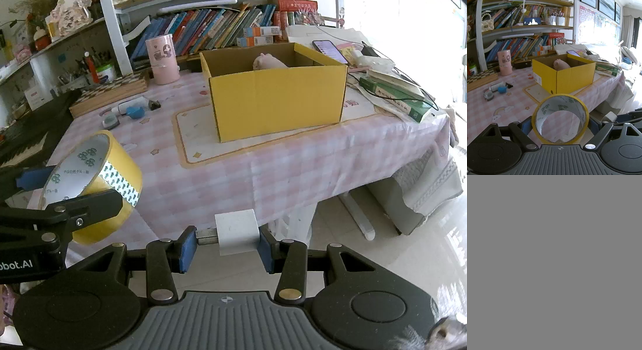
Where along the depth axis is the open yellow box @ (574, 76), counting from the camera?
The z-distance from the camera to the open yellow box @ (574, 76) is 39.5cm.

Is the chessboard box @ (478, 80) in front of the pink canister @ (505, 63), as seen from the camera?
Yes.

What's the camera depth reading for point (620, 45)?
The camera sees point (620, 45) at a depth of 189.6cm.

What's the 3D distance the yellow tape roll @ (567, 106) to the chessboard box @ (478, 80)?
Between the yellow tape roll @ (567, 106) and the chessboard box @ (478, 80), the distance is 57.8cm.

